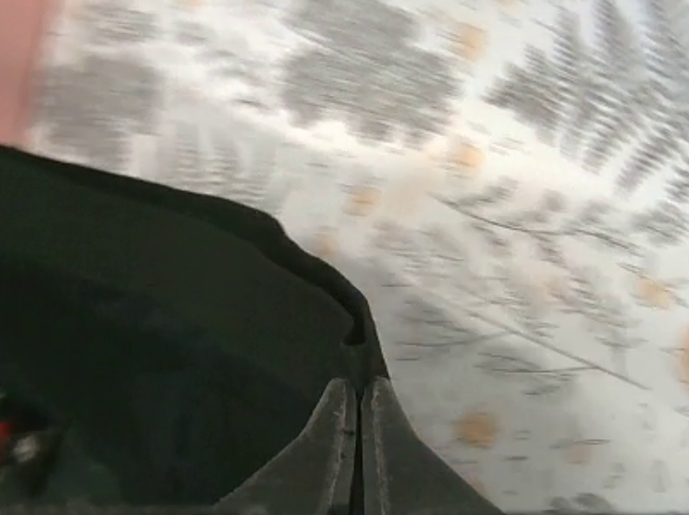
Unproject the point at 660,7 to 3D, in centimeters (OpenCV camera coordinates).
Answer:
(13.6, -10.7, 29.1)

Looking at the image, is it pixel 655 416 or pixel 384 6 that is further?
pixel 384 6

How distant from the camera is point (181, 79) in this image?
1.519 feet

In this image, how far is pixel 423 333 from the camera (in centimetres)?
33.7

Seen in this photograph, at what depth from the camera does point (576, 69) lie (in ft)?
1.012

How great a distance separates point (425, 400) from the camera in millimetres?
332

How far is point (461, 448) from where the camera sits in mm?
318

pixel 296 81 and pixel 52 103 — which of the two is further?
pixel 52 103

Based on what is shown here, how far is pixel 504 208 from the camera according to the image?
1.051 feet

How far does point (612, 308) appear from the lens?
0.286 meters

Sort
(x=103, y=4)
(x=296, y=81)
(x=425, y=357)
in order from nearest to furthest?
1. (x=425, y=357)
2. (x=296, y=81)
3. (x=103, y=4)

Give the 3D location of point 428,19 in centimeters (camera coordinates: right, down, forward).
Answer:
(4.4, -12.3, 35.7)

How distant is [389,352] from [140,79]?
279 mm

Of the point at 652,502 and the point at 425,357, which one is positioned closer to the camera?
the point at 652,502

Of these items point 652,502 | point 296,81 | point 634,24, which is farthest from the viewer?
point 296,81

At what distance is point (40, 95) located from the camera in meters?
0.561

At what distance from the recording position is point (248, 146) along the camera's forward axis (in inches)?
16.56

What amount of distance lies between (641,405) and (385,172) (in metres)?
0.172

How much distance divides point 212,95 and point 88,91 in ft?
0.442

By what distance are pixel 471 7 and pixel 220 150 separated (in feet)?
0.582

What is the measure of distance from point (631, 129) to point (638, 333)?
0.290 ft

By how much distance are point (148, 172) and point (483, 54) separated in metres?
0.247

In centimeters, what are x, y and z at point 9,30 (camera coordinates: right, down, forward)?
(-25.7, -17.4, 53.8)
